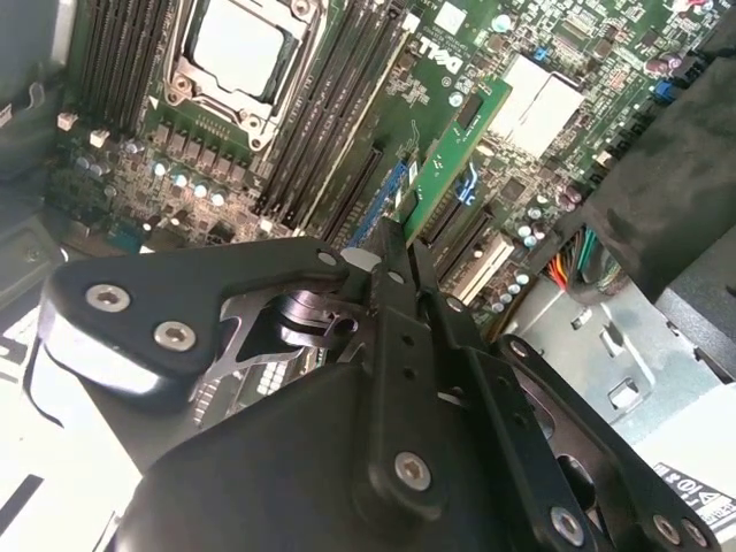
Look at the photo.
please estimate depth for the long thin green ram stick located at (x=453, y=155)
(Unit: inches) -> 6.3in or so.
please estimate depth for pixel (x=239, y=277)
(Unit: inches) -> 3.7in or so.
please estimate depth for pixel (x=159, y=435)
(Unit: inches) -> 2.8in or so.
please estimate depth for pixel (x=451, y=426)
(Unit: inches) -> 3.5in or so.
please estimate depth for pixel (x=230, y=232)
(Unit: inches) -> 12.6in or so.
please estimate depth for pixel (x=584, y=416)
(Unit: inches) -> 4.2in or so.
